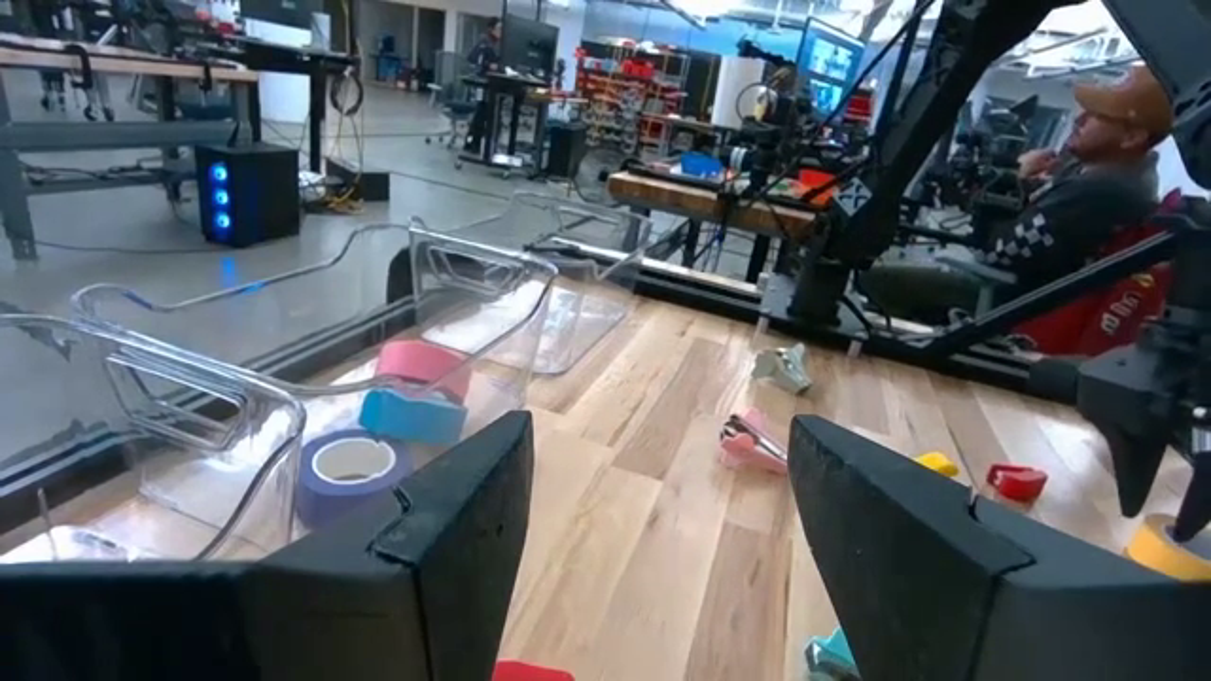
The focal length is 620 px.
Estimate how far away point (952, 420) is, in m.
0.589
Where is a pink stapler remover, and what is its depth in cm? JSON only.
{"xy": [754, 451], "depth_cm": 45.9}
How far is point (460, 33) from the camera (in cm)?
483.7
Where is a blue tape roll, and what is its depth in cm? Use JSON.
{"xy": [422, 419], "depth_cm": 36.6}
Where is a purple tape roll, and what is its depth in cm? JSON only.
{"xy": [354, 464], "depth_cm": 33.4}
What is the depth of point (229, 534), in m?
0.309
